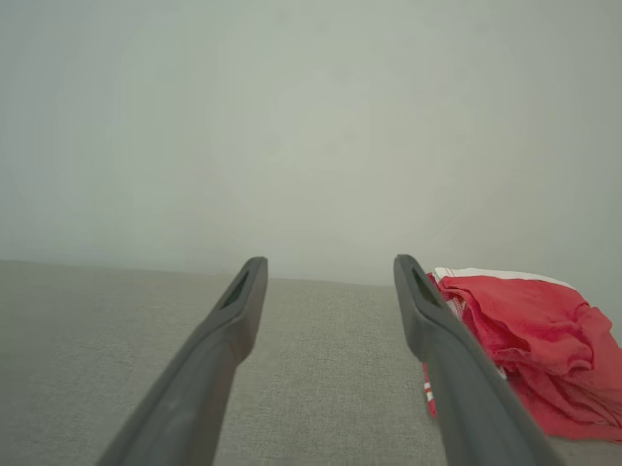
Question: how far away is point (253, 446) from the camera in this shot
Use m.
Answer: 0.217 meters.

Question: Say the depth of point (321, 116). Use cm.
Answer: 53.8 centimeters.

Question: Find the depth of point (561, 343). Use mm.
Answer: 216 millimeters.

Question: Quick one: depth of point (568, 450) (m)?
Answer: 0.212 meters.

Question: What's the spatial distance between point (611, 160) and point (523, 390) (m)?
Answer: 0.491 meters.

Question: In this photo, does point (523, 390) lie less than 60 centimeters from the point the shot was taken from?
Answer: Yes.

